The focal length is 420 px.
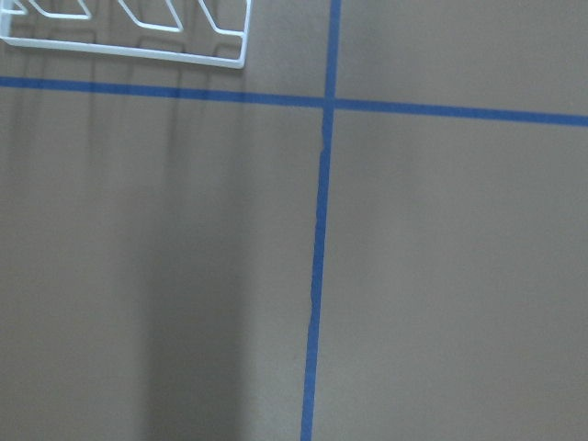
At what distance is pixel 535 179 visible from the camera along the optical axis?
39.5 cm

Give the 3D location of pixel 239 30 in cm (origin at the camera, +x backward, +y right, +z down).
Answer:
(-40.1, -5.3, -17.8)

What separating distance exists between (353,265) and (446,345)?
0.111 m

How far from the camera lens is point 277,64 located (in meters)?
0.401

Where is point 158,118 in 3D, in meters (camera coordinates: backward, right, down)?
(-0.399, -0.128, -0.094)

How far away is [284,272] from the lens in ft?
1.279

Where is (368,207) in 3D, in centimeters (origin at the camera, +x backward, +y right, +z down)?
(-39.3, 6.8, -1.1)

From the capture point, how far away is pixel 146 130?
39.8 centimetres

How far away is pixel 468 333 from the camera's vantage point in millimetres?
386

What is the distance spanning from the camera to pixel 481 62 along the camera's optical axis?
401 millimetres

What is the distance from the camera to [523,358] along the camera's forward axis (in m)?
0.384

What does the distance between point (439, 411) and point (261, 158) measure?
281mm

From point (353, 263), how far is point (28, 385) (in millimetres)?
316

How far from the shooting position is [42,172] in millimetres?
396

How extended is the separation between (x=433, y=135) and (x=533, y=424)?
27.8 centimetres

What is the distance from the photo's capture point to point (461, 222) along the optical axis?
1.287ft

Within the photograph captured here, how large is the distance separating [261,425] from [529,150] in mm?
354

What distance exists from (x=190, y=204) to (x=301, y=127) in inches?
4.97
